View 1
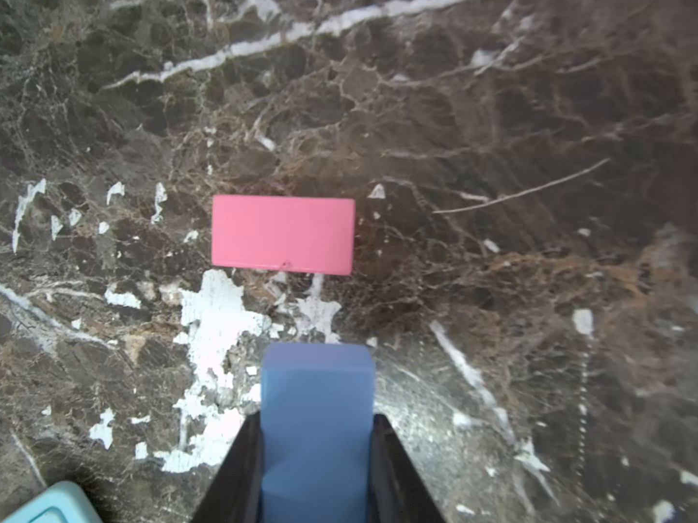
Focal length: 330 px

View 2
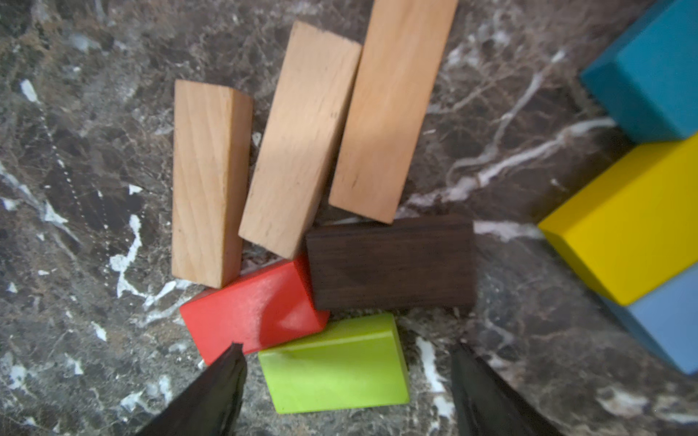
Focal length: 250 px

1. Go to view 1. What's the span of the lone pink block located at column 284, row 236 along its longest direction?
2.4 in
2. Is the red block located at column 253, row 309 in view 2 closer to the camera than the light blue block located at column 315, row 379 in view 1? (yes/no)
no
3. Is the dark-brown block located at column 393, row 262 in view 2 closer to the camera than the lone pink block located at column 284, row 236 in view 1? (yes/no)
yes
